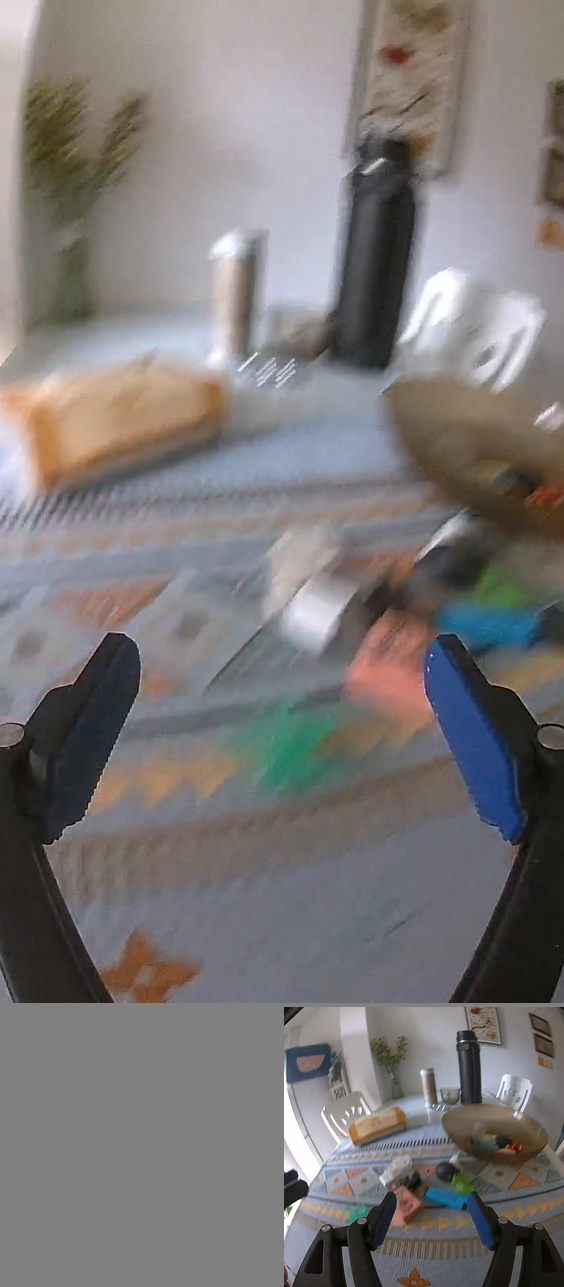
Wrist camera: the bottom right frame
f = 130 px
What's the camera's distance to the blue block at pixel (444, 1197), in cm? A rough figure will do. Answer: 20
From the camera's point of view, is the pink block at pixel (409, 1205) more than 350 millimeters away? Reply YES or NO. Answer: NO
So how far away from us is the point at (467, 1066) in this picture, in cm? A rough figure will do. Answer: 48
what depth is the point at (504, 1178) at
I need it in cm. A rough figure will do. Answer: 22
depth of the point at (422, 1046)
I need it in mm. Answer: 776
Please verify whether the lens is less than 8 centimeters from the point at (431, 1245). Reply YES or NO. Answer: NO
